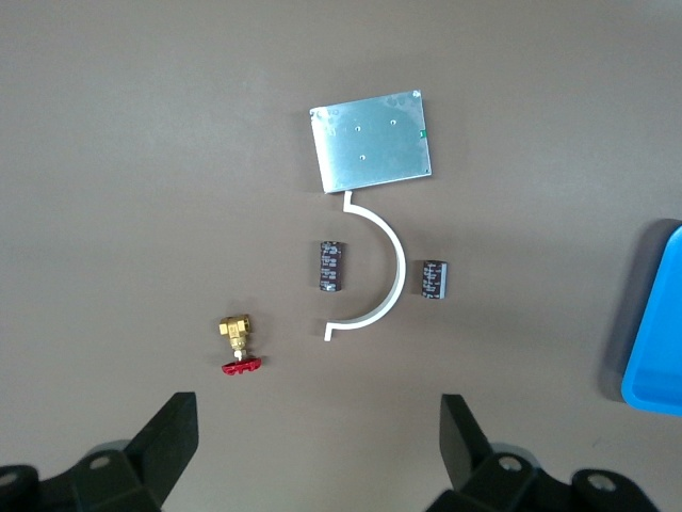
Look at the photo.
From the viewpoint of this photo, the surface at (207, 403) is 590 mm away.
From the viewpoint of this photo, the surface at (85, 293) is 558 mm away.
From the viewpoint of this photo, the surface at (234, 420) is 595 mm away.
From the viewpoint of this photo, the surface at (169, 316) is 565 mm away.
From the viewpoint of this photo, the surface at (436, 20) is 496 mm away.
From the viewpoint of this photo, the surface at (160, 254) is 549 mm away.
The surface at (336, 217) sits 541 mm from the camera.
The real-world distance between the surface at (85, 293) and the surface at (336, 217) is approximately 357 mm.
